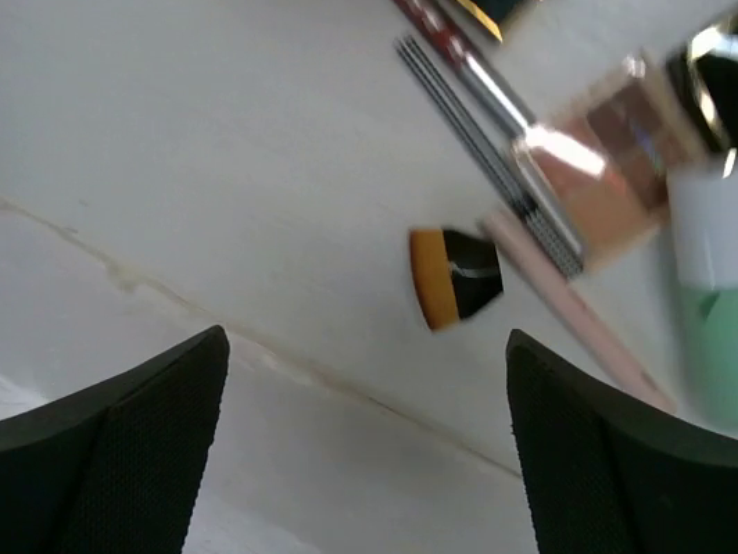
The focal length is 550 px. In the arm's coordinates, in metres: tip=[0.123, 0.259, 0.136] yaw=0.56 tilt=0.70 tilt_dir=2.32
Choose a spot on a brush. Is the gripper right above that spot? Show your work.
Brush: at (454, 265)
Spot straight below the gripper: (409, 277)
Gap right in the picture ≈ 0.020 m
Gap up in the picture ≈ 0.005 m
Picture right, in the arm's axes = (cos(yaw), sin(yaw)) = (cos(0.56), sin(0.56)) = (0.847, 0.531)
Picture up, in the arm's axes = (-sin(yaw), cos(yaw)) = (-0.531, 0.847)
Move = gap right × picture right + gap up × picture up = 0.020 × (0.847, 0.531) + 0.005 × (-0.531, 0.847) = (0.014, 0.015) m
New position = tip + move = (0.123, 0.259) + (0.014, 0.015) = (0.137, 0.274) m
Length of the move = √(0.014² + 0.015²) = 0.021 m
Lined up (within 0.02 m)? 0.021 ≥ 0.02, so no
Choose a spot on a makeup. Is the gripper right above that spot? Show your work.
Makeup: at (501, 225)
Spot straight below the gripper: (409, 277)
Gap right in the picture ≈ 0.040 m
Gap up in the picture ≈ 0.022 m
Picture right, in the arm's axes = (cos(yaw), sin(yaw)) = (cos(0.56), sin(0.56)) = (0.847, 0.531)
Picture up, in the arm's axes = (-sin(yaw), cos(yaw)) = (-0.531, 0.847)
Move = gap right × picture right + gap up × picture up = 0.040 × (0.847, 0.531) + 0.022 × (-0.531, 0.847) = (0.022, 0.040) m
New position = tip + move = (0.123, 0.259) + (0.022, 0.040) = (0.145, 0.299) m
Length of the move = √(0.022² + 0.040²) = 0.046 m
Lined up (within 0.02 m)? 0.046 ≥ 0.02, so no
